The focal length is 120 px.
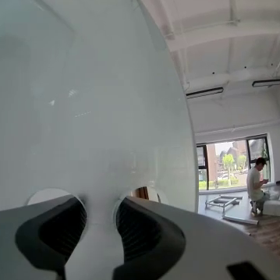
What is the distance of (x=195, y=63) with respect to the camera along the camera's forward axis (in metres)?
2.646

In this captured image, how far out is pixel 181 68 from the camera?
277.7 cm

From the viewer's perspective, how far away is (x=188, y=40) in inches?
78.36

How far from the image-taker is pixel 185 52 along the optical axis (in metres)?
2.344

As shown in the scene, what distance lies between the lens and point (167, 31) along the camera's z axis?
75.21 inches

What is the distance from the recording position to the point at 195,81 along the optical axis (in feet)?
10.415

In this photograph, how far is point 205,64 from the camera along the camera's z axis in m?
2.659

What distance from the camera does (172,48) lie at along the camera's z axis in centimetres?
210.6
